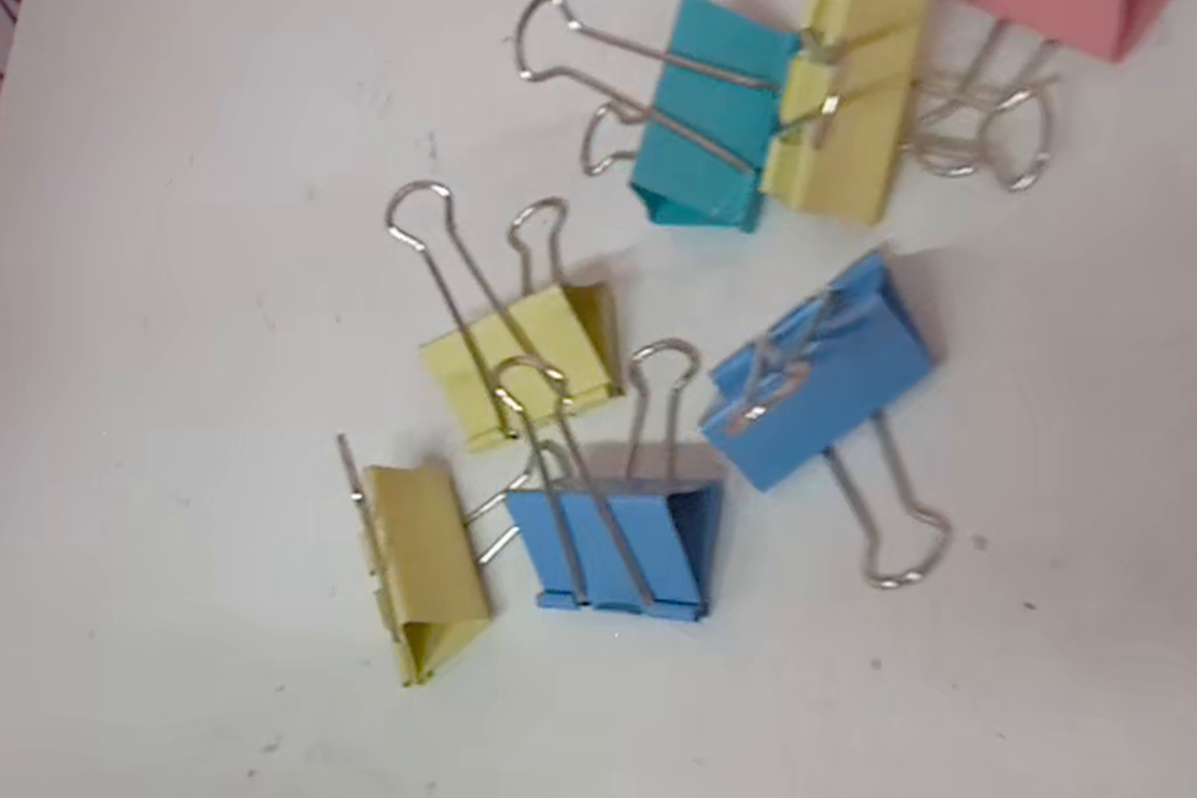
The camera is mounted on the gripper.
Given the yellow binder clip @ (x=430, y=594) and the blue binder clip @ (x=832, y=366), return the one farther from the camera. the yellow binder clip
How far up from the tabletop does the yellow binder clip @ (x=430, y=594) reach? 2.3 centimetres
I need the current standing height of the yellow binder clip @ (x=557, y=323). 2.3 centimetres
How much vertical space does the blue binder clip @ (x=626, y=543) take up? 2.3 centimetres
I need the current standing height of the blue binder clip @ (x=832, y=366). 2.2 centimetres
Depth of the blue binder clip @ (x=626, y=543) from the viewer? 29.4 centimetres
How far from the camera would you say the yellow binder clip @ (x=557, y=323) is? 32.2 centimetres
